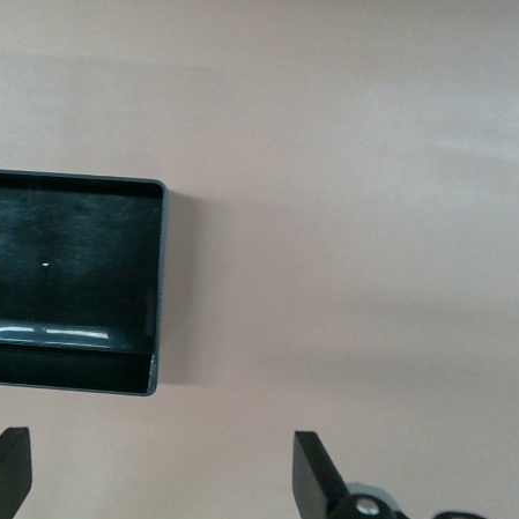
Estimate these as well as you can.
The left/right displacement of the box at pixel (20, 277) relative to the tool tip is 0.20m to the left.
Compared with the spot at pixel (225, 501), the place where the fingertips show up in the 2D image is higher.
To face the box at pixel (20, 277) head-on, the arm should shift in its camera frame up.
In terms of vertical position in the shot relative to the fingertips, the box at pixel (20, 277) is further up.
